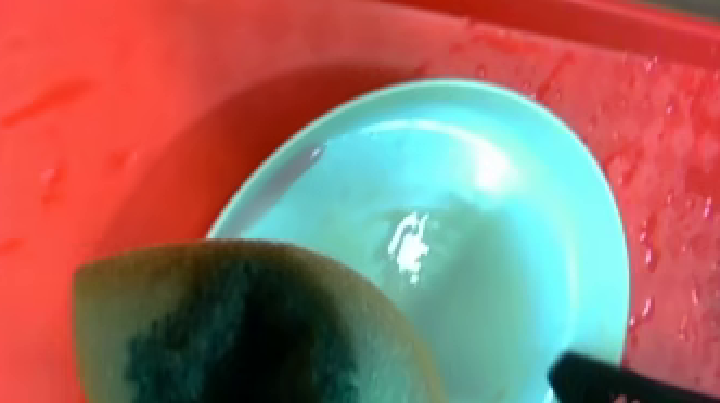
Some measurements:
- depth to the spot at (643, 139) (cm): 30.6
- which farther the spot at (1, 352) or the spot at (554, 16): spot at (554, 16)
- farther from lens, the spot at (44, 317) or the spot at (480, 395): spot at (480, 395)
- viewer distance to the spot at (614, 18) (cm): 27.1
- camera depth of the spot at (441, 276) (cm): 26.2
